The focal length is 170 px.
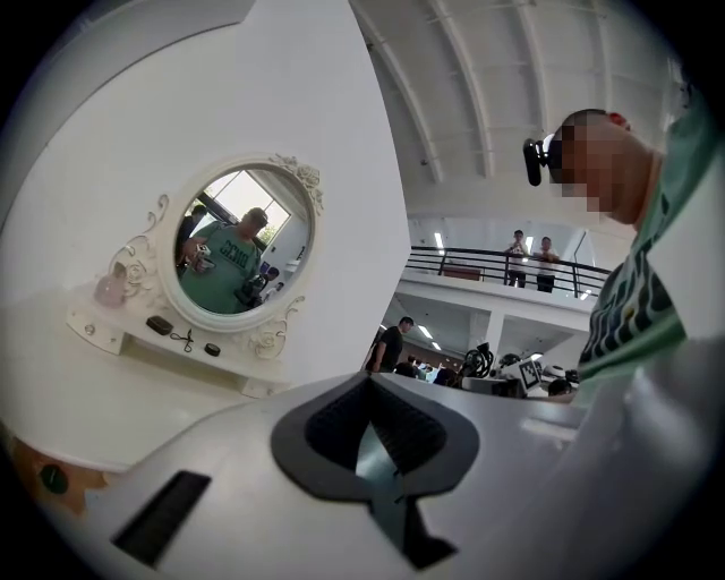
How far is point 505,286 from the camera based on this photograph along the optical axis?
2367 mm

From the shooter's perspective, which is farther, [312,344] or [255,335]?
[312,344]

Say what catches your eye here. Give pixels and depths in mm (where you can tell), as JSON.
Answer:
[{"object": "black-railed balcony", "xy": [500, 273], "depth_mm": 2824}, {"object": "vaulted ceiling", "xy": [476, 79]}, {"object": "oval mirror", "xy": [232, 245]}, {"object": "white partition", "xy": [340, 137], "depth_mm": 686}]

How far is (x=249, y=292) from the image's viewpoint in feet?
1.858

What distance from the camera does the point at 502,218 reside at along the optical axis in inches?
143.68

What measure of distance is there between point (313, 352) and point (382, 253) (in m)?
0.772

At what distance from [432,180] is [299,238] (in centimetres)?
524.6

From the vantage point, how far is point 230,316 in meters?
0.507

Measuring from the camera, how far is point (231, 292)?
51.8 centimetres

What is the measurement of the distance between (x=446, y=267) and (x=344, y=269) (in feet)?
10.311

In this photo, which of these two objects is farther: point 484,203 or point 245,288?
point 484,203

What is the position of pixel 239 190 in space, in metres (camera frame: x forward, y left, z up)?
(0.475, 0.446, 0.347)

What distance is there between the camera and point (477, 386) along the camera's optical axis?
25.6cm

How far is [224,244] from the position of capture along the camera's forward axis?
19.05 inches

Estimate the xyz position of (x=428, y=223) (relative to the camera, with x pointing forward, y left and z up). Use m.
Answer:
(5.435, -2.150, 2.222)

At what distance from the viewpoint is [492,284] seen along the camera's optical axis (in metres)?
2.510

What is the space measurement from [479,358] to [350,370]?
0.946 meters

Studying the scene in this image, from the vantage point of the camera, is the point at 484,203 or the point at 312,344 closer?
the point at 312,344
